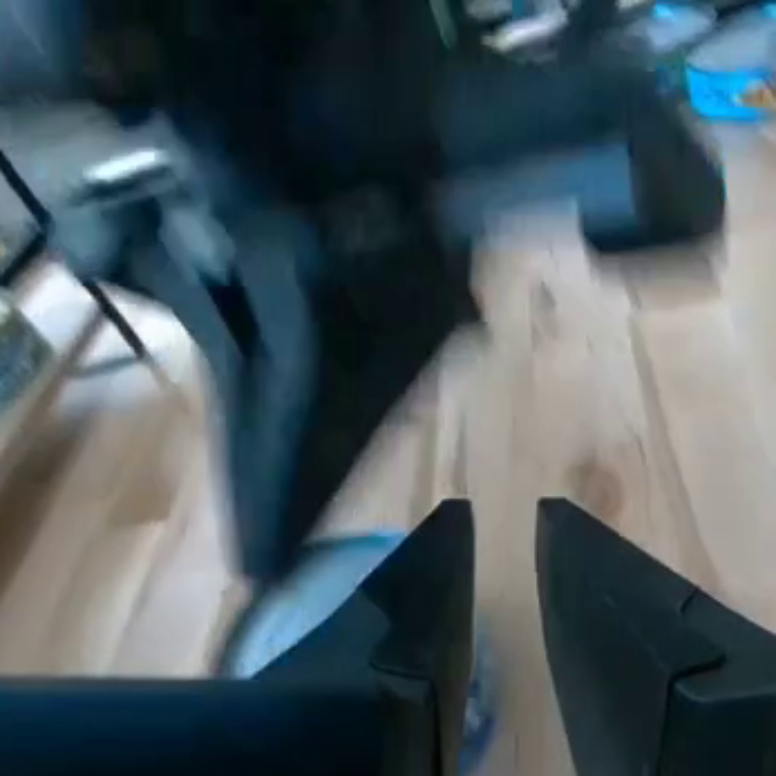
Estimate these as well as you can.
1. To get the tool pointing straight at the blue-sided tin at 761,77, which way do I go and by how much (m)? Number only. Count left and up as positive.
(-0.168, 0.093)
2. Depth of the blue-sided tin at 761,77 from the viewer (m)? Number only.
0.408
